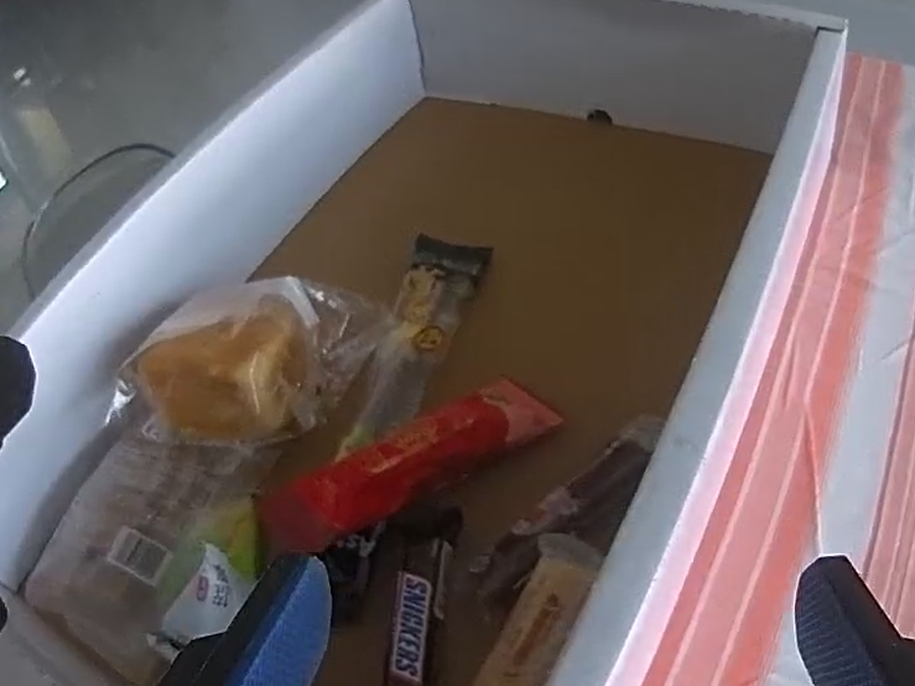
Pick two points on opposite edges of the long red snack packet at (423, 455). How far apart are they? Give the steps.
Physical span ≈ 13.9 cm
Edges: (267, 535), (538, 398)
Span in pixels = √((538 − 267)² + (535 − 398)²) = 304 px
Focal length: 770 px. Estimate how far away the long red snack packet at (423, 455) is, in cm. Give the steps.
Distance = focal length × physical span / span in pixels = 770 × 13.9 / 304 = 35.2 cm
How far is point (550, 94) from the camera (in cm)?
50.9
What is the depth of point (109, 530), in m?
0.311
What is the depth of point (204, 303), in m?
0.350
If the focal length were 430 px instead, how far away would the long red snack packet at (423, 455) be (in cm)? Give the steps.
Distance = focal length × physical span / span in pixels = 430 × 13.9 / 304 = 19.7 cm
